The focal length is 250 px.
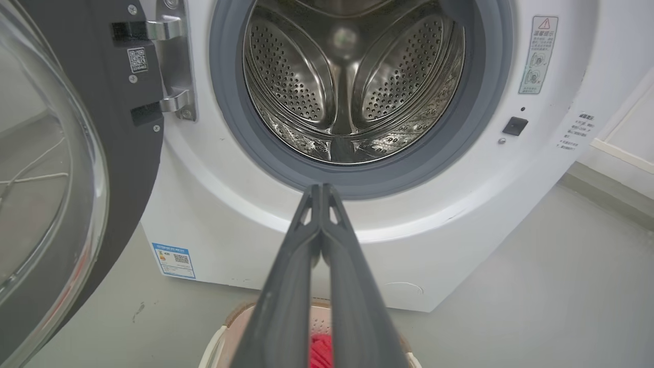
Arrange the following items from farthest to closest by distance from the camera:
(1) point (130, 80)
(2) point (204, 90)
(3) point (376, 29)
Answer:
(3) point (376, 29), (2) point (204, 90), (1) point (130, 80)

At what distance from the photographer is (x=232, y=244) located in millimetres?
455

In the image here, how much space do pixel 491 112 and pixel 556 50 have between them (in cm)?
8.7

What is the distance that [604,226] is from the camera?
1021 mm

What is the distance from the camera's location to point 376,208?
0.413m

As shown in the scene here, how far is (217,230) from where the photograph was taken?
0.433 metres

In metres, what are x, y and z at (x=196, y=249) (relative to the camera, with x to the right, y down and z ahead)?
(-0.240, 0.134, 0.471)

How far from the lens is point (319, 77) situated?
0.670 metres

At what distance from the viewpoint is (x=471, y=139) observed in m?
0.331

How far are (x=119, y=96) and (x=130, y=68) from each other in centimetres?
2.8

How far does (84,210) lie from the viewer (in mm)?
177

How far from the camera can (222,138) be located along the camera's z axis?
1.146ft

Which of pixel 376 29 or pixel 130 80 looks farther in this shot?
pixel 376 29

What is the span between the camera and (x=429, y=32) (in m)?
0.610

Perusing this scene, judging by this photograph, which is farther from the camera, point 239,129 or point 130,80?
point 239,129

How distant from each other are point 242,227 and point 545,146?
450 millimetres

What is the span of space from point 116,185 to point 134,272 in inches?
16.77

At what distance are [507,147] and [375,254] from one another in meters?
0.264

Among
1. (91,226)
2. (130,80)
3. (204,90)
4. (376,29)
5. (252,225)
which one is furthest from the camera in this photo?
(376,29)

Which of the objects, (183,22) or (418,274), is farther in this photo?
(418,274)

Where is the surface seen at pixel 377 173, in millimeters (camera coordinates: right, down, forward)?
(86, -7, 413)

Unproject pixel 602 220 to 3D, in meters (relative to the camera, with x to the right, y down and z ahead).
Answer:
(1.236, 0.188, 1.060)

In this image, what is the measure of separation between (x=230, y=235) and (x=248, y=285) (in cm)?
16.6
